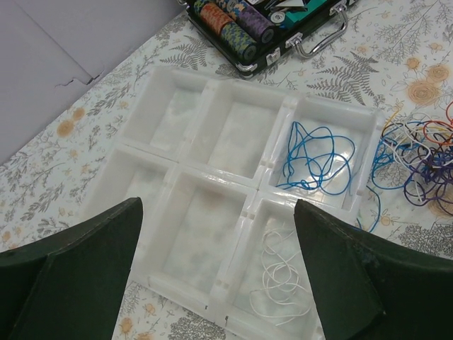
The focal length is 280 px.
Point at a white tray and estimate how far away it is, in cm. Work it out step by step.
Position in the image: (200, 150)
Edges: (191, 309), (255, 84)
Size in pixels = sqrt((255 - 191)**2 + (309 - 84)**2) = 234 px
Real size ~ 34.4 cm
Depth = focal length * real size / size in pixels = 280 * 34.4 / 234 = 41.2 cm
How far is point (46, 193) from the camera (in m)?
0.532
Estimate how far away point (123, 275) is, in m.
0.123
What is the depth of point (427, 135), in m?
0.400
